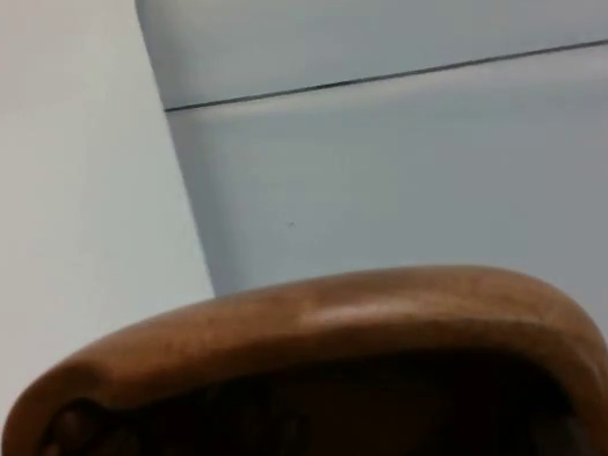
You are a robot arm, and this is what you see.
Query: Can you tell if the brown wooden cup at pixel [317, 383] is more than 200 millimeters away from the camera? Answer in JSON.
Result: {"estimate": false}
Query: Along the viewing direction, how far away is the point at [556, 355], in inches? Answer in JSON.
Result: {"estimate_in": 3.9}
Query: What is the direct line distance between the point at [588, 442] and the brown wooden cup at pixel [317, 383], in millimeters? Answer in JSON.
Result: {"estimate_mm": 45}
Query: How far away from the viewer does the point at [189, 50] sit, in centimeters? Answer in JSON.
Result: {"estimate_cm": 58.5}
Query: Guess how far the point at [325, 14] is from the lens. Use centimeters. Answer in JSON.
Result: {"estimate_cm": 51.4}
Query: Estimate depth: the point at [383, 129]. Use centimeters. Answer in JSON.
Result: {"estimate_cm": 52.6}
